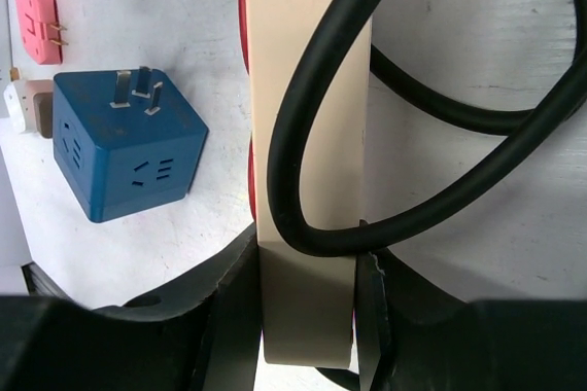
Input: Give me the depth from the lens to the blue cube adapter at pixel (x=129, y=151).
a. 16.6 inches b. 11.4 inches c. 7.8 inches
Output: c
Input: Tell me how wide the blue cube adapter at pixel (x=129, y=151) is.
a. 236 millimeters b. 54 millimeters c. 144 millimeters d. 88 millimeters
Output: d
